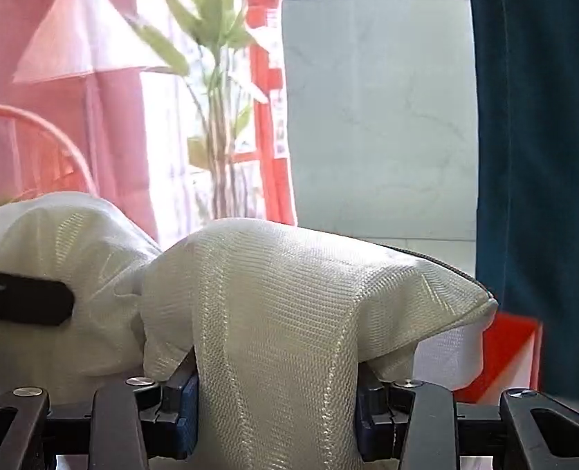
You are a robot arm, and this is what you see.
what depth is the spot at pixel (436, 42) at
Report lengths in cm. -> It's 186.1 cm away.
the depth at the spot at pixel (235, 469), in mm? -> Looks like 103 mm.
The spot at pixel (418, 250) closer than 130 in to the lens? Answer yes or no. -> Yes
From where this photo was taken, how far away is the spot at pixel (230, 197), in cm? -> The depth is 100.9 cm.
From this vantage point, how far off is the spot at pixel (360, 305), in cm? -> It's 11.3 cm away.
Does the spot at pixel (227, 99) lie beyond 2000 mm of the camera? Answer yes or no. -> No
